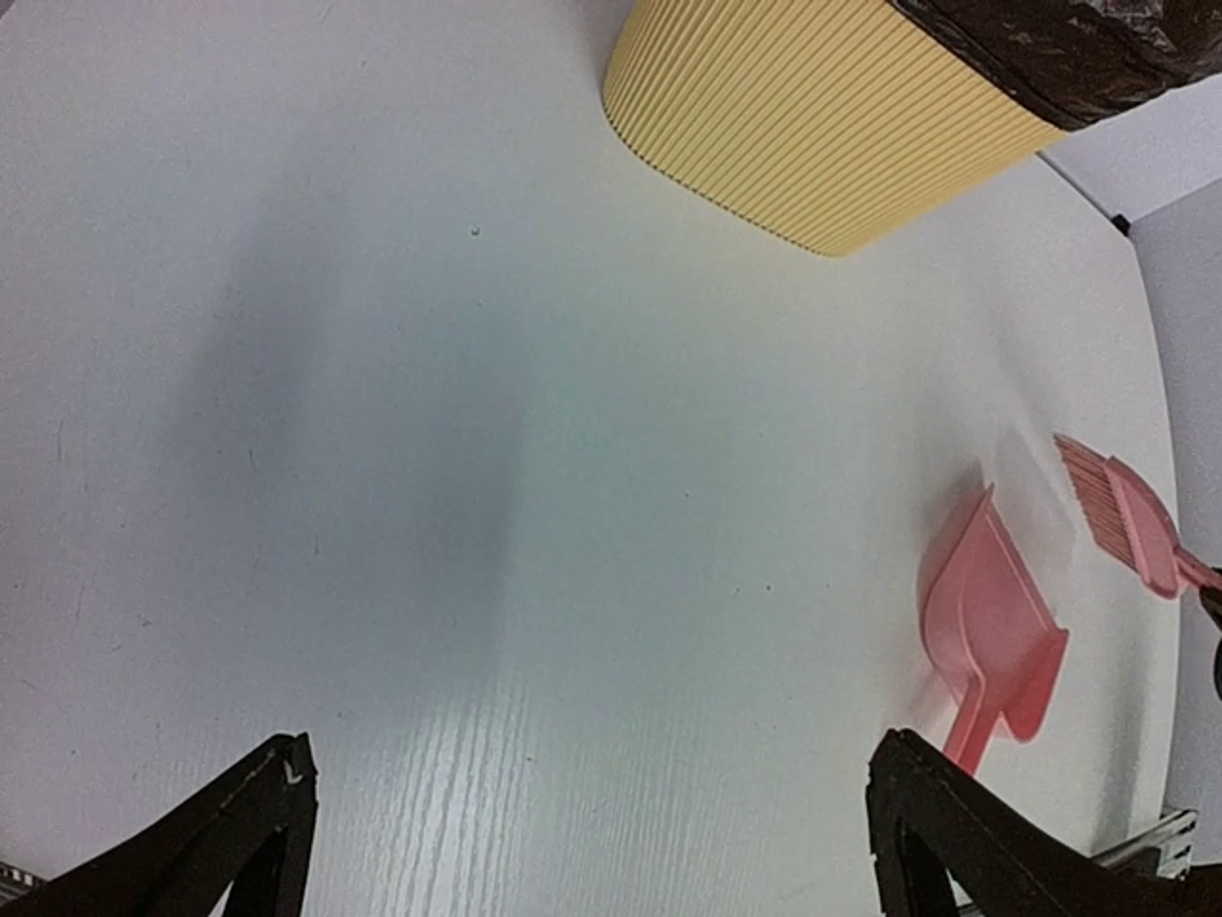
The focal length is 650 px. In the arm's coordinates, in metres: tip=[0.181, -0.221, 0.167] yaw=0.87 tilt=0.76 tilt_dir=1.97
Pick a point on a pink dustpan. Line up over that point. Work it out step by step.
Pink dustpan: at (995, 644)
Spot straight below the gripper: (425, 663)
Offset right in the picture ≈ 0.352 m
Offset up in the picture ≈ -0.017 m (measured parallel to the ground, though from here the point appears above the landing spot)
Picture right, in the arm's axes = (cos(yaw), sin(yaw)) = (cos(0.87), sin(0.87)) = (0.645, 0.764)
Picture up, in the arm's axes = (-sin(yaw), cos(yaw)) = (-0.764, 0.645)
Move = offset right × picture right + offset up × picture up = 0.352 × (0.645, 0.764) + (-0.017) × (-0.764, 0.645) = (0.240, 0.258) m
New position = tip + move = (0.181, -0.221) + (0.240, 0.258) = (0.421, 0.037) m
Distance to move = √(0.240² + 0.258²) = 0.352 m
Lined up already (within 0.02 m)? 0.352 ≥ 0.02, so no
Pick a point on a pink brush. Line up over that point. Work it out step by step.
Pink brush: at (1131, 524)
Spot straight below the gripper: (425, 663)
Offset right in the picture ≈ 0.395 m
Offset up in the picture ≈ 0.052 m
Picture right, in the arm's axes = (cos(yaw), sin(yaw)) = (cos(0.87), sin(0.87)) = (0.645, 0.764)
Picture up, in the arm's axes = (-sin(yaw), cos(yaw)) = (-0.764, 0.645)
Move = offset right × picture right + offset up × picture up = 0.395 × (0.645, 0.764) + 0.052 × (-0.764, 0.645) = (0.215, 0.335) m
New position = tip + move = (0.181, -0.221) + (0.215, 0.335) = (0.396, 0.114) m
Distance to move = √(0.215² + 0.335²) = 0.398 m
Lined up already (within 0.02 m)? 0.398 ≥ 0.02, so no
